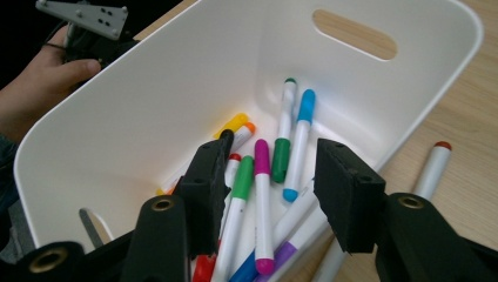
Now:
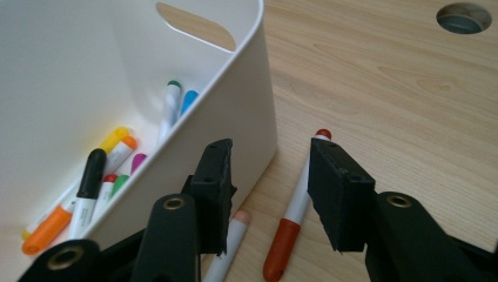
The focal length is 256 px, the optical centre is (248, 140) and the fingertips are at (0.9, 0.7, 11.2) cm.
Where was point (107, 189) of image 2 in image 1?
[234, 166]
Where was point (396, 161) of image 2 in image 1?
out of view
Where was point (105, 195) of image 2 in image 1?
[232, 171]
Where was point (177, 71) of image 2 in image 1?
[298, 70]
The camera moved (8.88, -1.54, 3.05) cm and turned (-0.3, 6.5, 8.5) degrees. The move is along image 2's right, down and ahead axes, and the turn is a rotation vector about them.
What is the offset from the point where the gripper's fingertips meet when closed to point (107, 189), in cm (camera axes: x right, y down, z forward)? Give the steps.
In image 1: (234, 166)
Lens distortion: small
With the camera's turn undone = (234, 166) rotated by (0.3, -6.5, -8.5) degrees = (209, 169)
Shift in x = 209 - 107 = 102 px
Pixels from centre = 209 - 248 = -39 px
Depth = (focal length × move right - pixels from centre × move ahead) / shift = (256 × 8.88 - (-39) × 3.05) / 102 = (2273.28 - (-118.95)) / 102 = 2392.23 / 102 = 23.5 cm
Right of the camera = (x - centre x) × depth / focal length = (107 - 248) × 23.5 / 256 = -12.9 cm
Down from the camera = (y - centre y) × depth / focal length = (189 - 140) × 23.5 / 256 = 4.5 cm
From the fingertips = (right, down, depth) - fingertips = (-12.9, 4.5, 23.5) - (0.9, 0.7, 11.2) = (-13.8, 3.8, 12.3) cm
Would the fingertips close on that exact spot? no
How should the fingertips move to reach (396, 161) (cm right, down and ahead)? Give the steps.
In image 1: out of view, so can't triangulate
Depth by eye ≈ 21.9 cm
Right of the camera = (x - centre x) × depth / focal length = (396 - 248) × 21.9 / 256 = 12.7 cm
Down from the camera = (y - centre y) × depth / focal length = (161 - 140) × 21.9 / 256 = 1.8 cm
From the fingertips = (right, down, depth) - fingertips = (12.7, 1.8, 21.9) - (0.9, 0.7, 11.2) = (11.8, 1.1, 10.7) cm
Would the fingertips close on that exact spot? no
